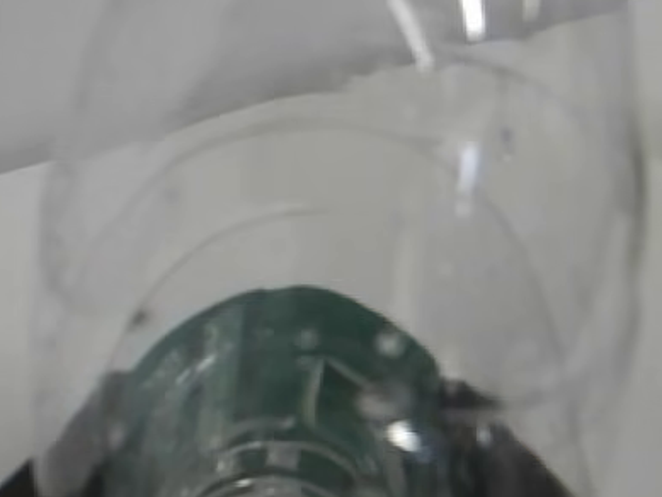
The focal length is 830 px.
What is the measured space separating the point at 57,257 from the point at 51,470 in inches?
6.47

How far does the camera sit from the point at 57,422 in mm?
196

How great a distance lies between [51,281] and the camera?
0.775ft

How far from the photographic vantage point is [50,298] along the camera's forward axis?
231 mm

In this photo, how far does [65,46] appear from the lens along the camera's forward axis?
273mm

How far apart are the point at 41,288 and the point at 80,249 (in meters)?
0.019

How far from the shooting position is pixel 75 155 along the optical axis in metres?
0.284

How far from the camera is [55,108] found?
0.932ft

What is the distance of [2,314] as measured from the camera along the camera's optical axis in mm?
224

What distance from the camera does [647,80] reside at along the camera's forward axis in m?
0.460

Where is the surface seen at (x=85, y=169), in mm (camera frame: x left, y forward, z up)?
(84, 280, 27)

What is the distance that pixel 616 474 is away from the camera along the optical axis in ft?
0.718

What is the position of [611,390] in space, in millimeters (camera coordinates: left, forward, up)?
(-78, 244, -39)

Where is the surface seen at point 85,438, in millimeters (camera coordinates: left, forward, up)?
(28, 96, -22)

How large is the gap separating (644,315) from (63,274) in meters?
0.181
